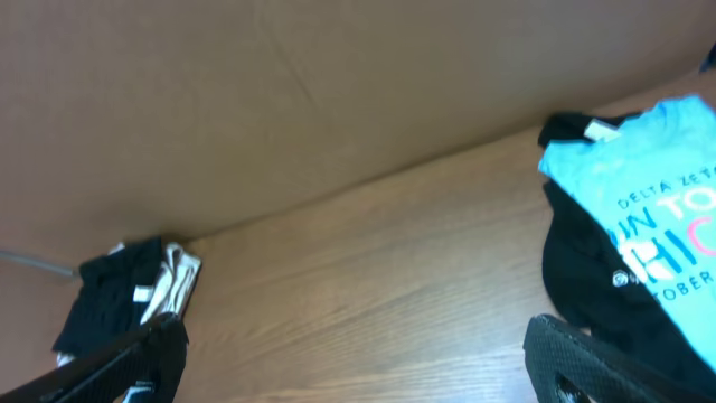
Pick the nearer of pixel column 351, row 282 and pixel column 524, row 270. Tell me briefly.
That's pixel column 524, row 270.

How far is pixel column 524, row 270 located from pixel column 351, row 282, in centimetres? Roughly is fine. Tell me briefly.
Straight line: 30 cm.

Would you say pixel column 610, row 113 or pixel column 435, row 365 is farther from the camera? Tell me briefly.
My answer is pixel column 610, row 113.

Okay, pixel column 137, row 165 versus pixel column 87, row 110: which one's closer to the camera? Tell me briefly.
That's pixel column 87, row 110.

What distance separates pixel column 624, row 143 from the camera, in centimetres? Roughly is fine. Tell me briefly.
60 cm or so.

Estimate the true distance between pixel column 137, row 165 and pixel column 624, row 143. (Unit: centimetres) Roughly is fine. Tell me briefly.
The distance is about 84 cm.

